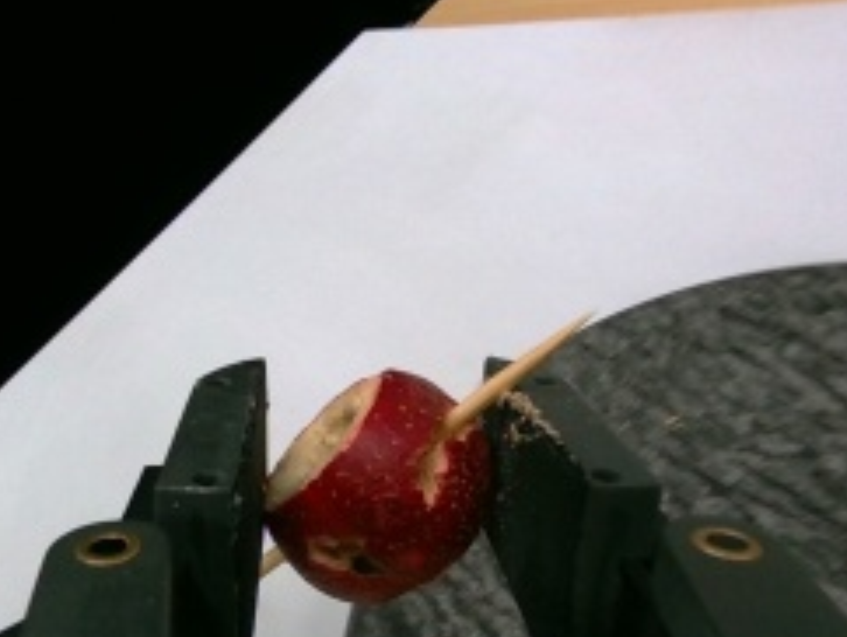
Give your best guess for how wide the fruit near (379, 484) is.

About 2.4 centimeters across.

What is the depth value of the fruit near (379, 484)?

It's about 8.9 centimeters away.

